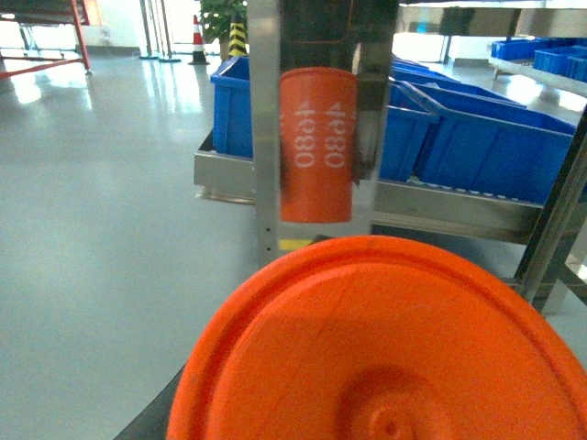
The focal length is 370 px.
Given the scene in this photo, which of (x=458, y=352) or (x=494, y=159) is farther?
(x=494, y=159)

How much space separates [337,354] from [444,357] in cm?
2.3

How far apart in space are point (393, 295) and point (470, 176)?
882 mm

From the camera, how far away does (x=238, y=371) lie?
0.077 meters

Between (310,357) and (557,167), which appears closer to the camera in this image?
(310,357)

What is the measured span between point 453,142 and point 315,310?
833mm

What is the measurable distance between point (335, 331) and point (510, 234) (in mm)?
936

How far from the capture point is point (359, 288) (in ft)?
0.274

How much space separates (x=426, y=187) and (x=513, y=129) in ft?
0.735

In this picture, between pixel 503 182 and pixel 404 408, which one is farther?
pixel 503 182

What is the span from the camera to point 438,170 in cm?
85.2

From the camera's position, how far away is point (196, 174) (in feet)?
2.585

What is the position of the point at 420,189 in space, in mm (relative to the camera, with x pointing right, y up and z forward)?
(264, 85, 810)

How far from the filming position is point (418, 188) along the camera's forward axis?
809 mm

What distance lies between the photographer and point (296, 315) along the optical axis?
0.082 meters

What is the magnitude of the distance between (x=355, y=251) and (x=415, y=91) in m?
0.971

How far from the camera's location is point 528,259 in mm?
866

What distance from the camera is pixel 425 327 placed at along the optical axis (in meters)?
0.081

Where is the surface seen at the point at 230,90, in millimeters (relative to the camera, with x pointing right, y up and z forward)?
(-140, 279, 748)

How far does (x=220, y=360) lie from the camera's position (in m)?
0.078

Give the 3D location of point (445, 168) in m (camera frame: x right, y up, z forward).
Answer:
(0.335, 0.138, 0.851)
